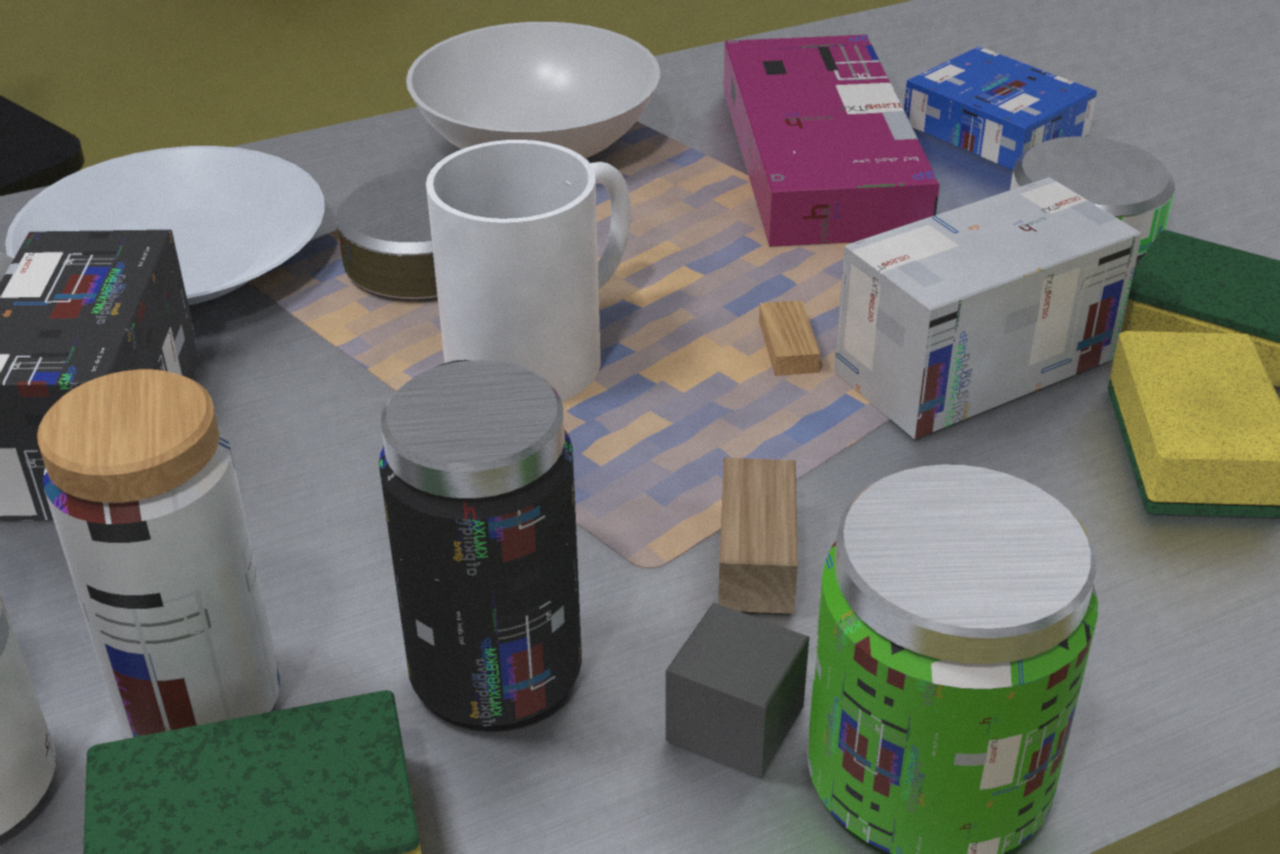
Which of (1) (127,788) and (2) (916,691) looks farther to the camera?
(1) (127,788)

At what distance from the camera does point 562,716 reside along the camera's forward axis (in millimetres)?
586

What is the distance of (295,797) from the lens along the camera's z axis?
1.678 ft

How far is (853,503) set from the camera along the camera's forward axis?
51.0cm

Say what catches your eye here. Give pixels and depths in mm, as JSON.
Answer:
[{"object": "box", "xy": [825, 140], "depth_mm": 871}]

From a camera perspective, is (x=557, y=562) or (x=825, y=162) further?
(x=825, y=162)

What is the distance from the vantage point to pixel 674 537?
0.66 metres

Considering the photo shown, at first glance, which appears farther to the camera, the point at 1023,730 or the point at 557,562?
the point at 557,562

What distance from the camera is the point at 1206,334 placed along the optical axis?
2.367 feet

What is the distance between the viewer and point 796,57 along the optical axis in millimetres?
957

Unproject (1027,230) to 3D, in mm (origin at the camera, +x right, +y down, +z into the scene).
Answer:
(178, -90, 720)

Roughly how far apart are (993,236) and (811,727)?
0.907ft

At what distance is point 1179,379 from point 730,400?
0.662 feet

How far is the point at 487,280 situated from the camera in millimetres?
692

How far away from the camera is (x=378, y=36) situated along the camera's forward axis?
9.367ft

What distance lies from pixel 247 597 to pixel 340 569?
10.4 cm

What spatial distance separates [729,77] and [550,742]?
1.704 ft

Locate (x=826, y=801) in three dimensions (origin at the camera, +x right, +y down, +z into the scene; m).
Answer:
(0.065, 0.130, 0.543)
